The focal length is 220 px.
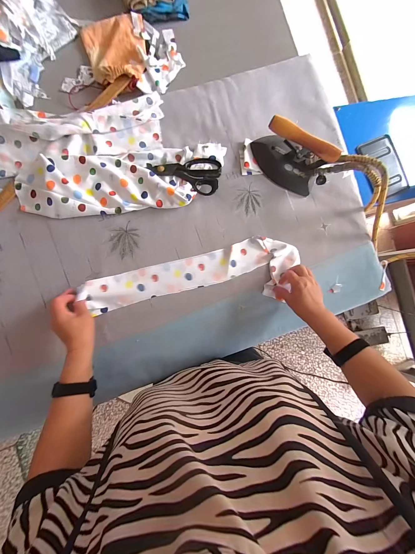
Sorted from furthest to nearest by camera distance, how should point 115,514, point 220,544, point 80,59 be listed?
1. point 80,59
2. point 115,514
3. point 220,544

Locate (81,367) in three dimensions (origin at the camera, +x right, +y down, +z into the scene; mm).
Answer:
(-244, 175, 424)

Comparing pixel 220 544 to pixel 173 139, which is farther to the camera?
pixel 173 139

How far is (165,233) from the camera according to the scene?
0.553 metres

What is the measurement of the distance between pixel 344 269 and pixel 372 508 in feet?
1.764

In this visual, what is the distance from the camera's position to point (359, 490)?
184mm

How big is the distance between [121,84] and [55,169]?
0.914ft

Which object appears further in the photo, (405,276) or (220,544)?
(405,276)

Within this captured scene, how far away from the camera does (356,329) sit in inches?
61.56

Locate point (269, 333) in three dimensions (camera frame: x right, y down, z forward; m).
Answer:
(0.166, 0.151, 0.583)

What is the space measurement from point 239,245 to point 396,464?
0.459 metres

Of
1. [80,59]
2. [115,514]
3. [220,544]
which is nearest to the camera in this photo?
[220,544]

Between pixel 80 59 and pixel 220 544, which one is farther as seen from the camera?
pixel 80 59

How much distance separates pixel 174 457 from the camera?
0.208 m

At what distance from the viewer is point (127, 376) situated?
534 mm

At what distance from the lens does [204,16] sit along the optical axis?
614 mm

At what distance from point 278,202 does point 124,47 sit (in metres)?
0.566

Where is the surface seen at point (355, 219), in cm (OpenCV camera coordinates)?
(41.3, -16.1, 61.3)

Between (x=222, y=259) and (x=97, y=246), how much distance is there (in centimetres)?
31.5

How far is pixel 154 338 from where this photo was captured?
0.550 meters

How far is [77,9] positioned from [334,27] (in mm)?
1989

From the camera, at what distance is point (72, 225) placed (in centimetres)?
53.9

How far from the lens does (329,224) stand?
60.7 centimetres
